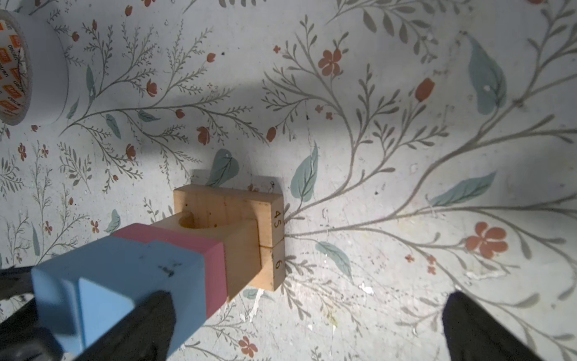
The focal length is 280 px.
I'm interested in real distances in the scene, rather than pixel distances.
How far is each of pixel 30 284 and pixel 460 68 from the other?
20.4 cm

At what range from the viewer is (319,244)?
16.2cm

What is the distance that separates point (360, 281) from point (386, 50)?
11.3 cm

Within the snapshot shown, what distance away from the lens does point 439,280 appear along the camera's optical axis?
134mm

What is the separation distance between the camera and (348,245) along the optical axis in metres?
0.153

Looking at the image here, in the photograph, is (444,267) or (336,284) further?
(336,284)

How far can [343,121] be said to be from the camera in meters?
0.140

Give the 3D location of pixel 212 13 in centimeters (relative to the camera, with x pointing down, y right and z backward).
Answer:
(-9.6, -4.7, -16.5)

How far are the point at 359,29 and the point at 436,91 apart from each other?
0.046m

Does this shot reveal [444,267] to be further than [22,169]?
No

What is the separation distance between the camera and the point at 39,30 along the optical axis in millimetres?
235

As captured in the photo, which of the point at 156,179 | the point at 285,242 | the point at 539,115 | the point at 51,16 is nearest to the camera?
the point at 539,115

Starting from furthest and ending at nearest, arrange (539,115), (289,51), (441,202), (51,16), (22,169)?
(22,169), (51,16), (289,51), (441,202), (539,115)

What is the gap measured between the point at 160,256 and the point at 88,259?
29 mm

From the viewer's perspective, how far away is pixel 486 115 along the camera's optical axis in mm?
110

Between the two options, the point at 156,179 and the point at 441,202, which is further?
the point at 156,179

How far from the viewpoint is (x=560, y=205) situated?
105 mm

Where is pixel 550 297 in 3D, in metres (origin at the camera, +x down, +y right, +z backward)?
(0.046, 0.110, -0.114)

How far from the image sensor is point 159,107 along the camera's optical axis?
20.2cm

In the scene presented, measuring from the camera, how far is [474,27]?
0.343ft

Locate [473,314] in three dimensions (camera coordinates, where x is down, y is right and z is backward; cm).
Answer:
(3.6, 5.5, -8.2)

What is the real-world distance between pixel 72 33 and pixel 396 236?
0.290 m

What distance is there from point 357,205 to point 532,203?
0.075m
